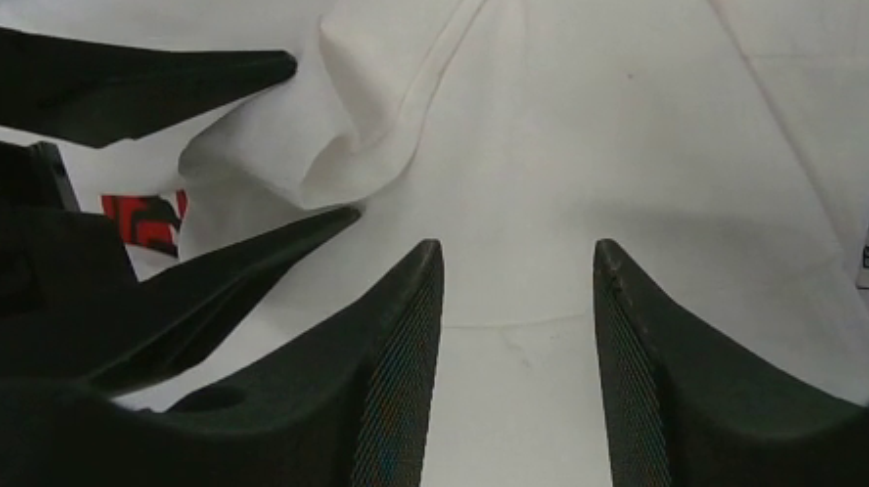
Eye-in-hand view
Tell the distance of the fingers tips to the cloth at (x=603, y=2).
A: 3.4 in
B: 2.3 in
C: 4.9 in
A
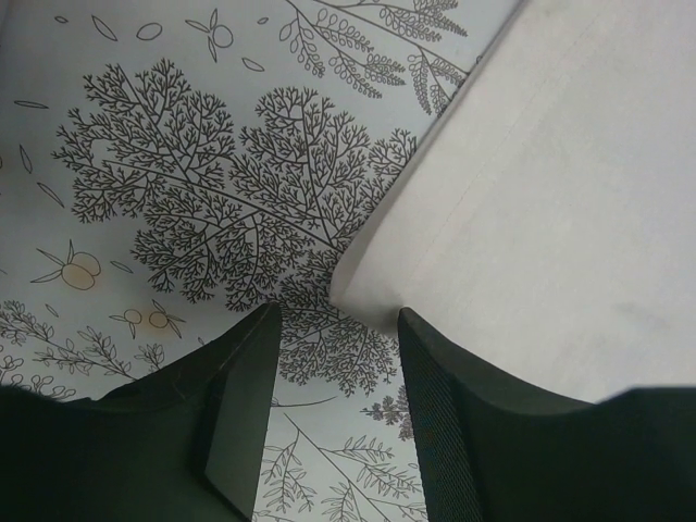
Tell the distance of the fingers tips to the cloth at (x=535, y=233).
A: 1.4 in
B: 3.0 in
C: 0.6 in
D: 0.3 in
B
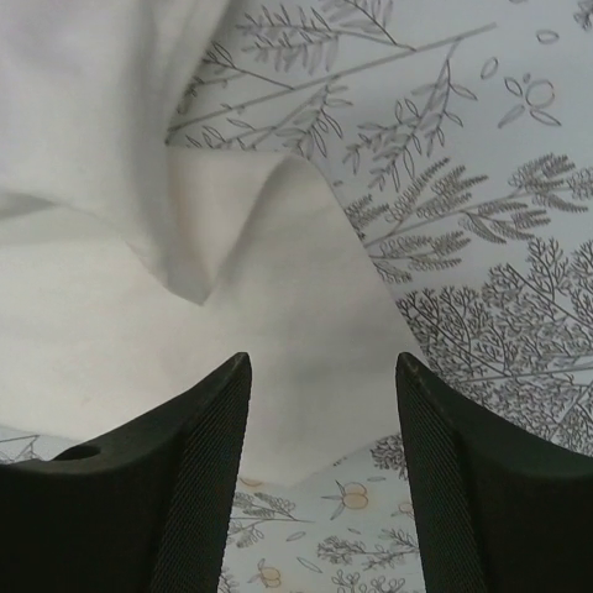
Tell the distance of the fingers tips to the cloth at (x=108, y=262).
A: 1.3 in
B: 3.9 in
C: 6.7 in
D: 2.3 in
B
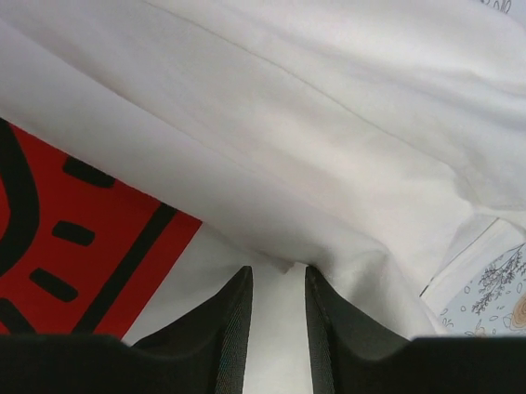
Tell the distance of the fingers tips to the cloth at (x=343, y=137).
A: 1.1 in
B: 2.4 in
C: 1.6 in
B
